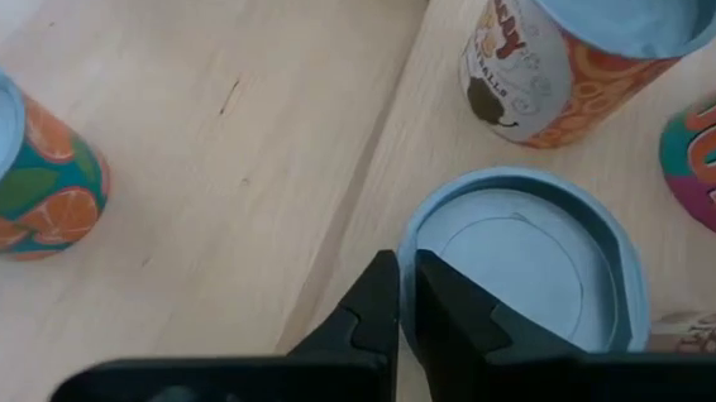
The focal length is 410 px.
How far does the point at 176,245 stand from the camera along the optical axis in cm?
18.4

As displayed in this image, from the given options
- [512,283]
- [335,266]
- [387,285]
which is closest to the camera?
[387,285]

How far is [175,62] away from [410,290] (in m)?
0.180

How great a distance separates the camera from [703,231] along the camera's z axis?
0.156m

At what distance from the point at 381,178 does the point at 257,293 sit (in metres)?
0.076

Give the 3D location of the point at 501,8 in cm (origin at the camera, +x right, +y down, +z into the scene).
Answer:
(4.6, -6.2, 13.1)

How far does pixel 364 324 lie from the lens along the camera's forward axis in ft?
0.216

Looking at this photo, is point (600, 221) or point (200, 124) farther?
point (200, 124)

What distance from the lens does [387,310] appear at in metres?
0.072

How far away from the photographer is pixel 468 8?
185 mm

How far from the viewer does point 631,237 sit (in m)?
0.154

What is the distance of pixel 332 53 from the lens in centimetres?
22.4

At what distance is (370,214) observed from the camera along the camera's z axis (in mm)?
150

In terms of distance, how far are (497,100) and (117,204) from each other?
0.170 m

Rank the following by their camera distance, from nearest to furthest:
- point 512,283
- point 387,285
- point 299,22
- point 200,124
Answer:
point 387,285 < point 512,283 < point 200,124 < point 299,22

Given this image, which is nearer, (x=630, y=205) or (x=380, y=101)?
(x=630, y=205)

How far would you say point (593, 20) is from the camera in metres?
0.118

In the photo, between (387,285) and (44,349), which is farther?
(44,349)

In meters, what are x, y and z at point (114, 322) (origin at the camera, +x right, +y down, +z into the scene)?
(-0.102, 0.051, 0.172)

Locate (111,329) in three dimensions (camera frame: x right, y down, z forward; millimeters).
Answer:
(-102, 53, 171)

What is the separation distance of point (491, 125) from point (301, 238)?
0.096 meters

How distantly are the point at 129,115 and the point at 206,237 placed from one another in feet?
0.246

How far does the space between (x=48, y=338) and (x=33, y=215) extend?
0.176ft
